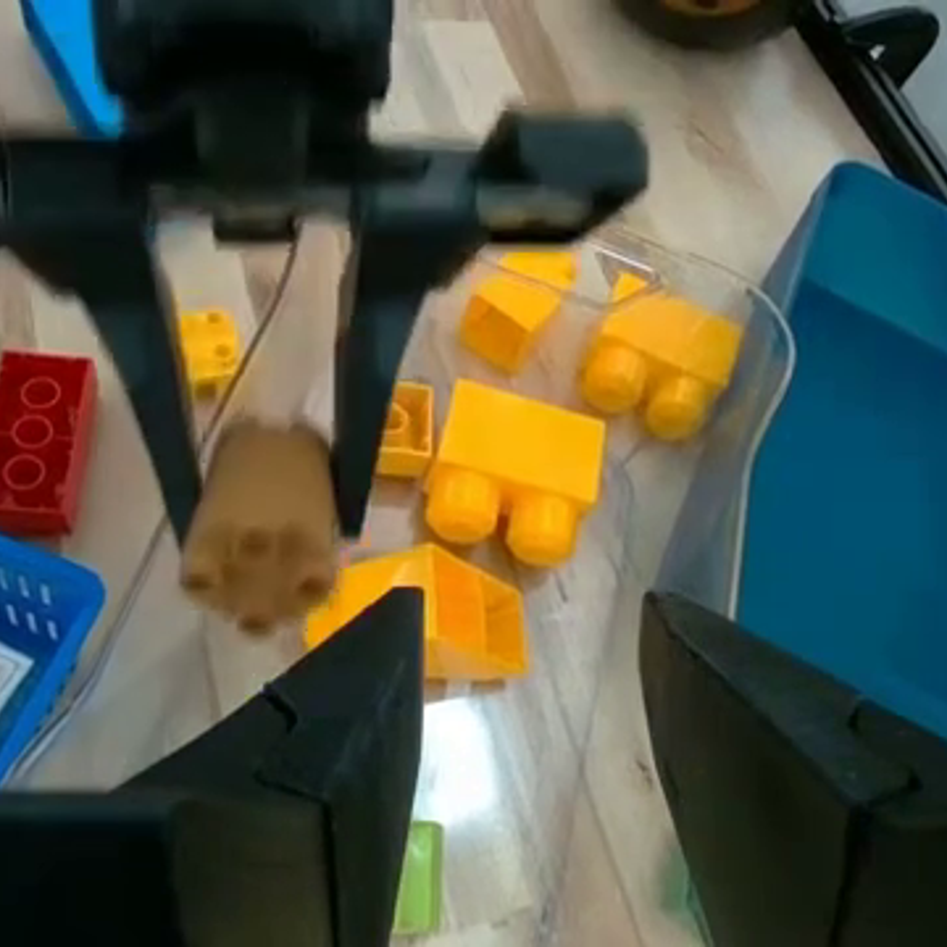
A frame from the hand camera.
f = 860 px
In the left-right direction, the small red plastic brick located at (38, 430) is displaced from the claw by 16.2 cm left.
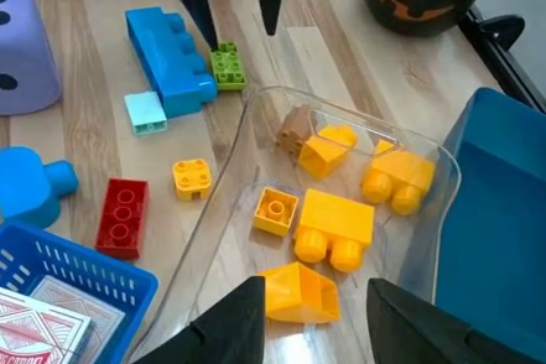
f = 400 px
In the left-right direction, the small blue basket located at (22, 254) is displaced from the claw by 19.3 cm left.
